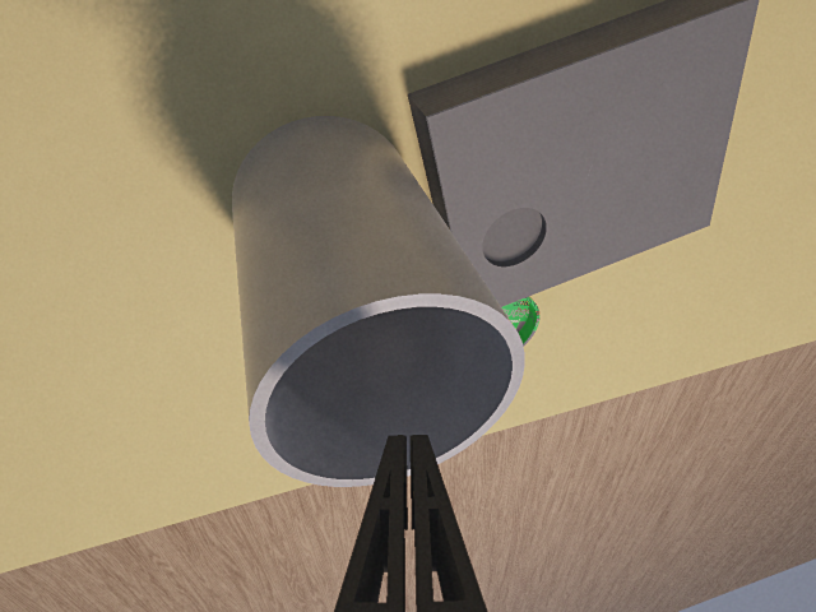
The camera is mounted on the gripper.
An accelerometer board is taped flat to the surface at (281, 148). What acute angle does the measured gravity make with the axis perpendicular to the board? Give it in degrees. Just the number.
90
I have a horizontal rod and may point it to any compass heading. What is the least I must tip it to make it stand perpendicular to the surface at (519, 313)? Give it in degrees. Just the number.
90
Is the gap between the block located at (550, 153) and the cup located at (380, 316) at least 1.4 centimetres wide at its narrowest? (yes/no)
no
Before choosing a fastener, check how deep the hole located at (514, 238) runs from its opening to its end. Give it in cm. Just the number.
0.5
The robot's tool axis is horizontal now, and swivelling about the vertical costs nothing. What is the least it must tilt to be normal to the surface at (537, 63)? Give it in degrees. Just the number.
0
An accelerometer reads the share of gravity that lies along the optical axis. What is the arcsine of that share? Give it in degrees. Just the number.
46
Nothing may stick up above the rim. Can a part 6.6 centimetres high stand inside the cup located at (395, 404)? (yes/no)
yes
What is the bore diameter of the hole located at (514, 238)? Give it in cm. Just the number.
3.6
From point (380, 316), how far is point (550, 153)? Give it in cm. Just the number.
11.0
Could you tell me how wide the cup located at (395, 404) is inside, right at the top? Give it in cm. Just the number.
7.9
